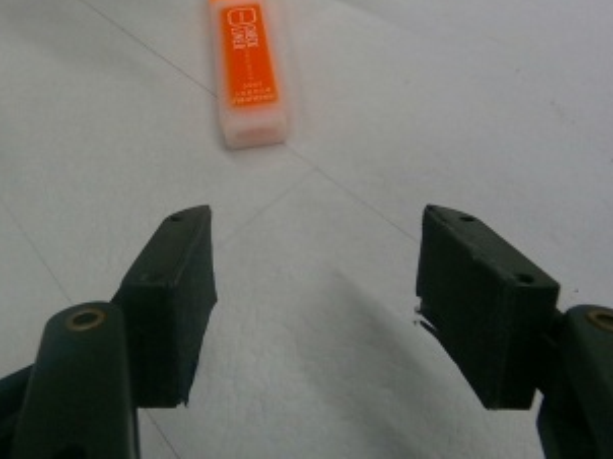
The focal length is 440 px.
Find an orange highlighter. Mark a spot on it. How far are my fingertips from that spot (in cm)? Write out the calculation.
Where the fingertips would meet: pixel (312, 240), depth ≈ 11.2 cm
Orange highlighter: pixel (252, 106), depth ≈ 16.3 cm
Ahead = object depth - fingertip depth = 16.3 - 11.2 = 5.1 cm
Right of the fingertips ≈ -1.8 cm
Down from the fingertips ≈ -4.6 cm
Total distance = √(ahead² + right² + down²) = √(5.1² + (-1.8)² + (-4.6)²) = 7.1 cm
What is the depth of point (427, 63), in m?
0.191
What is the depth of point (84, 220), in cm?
15.9
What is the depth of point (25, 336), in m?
0.135
